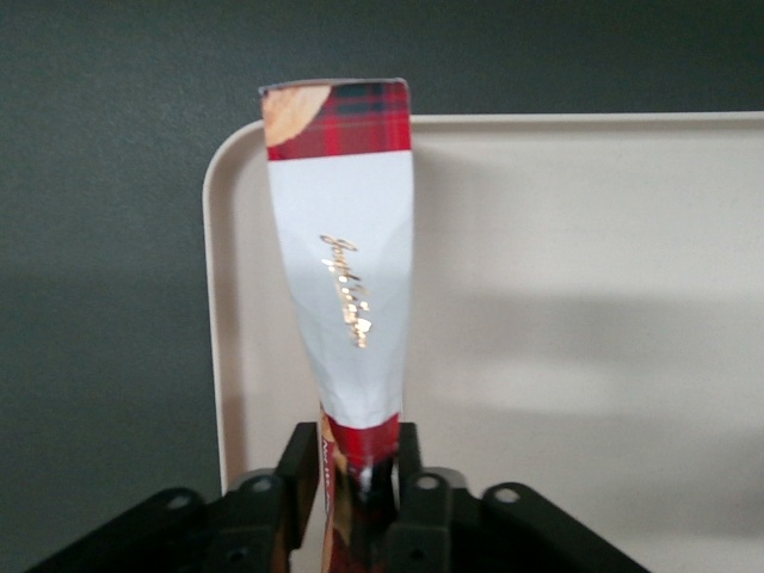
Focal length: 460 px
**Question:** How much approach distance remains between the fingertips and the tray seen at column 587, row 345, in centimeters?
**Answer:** approximately 5.6 cm

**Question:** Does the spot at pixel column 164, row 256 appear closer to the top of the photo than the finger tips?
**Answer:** yes

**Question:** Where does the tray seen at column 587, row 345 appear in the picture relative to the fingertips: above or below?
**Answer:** above

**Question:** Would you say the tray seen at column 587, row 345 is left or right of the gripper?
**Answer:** right

